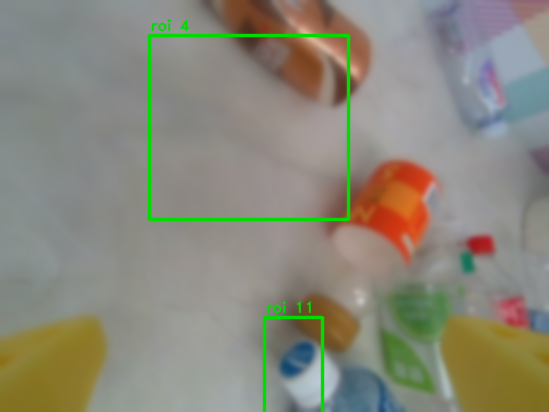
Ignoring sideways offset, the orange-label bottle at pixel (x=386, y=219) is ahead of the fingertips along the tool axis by 14 cm.
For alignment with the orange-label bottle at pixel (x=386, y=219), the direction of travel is right.
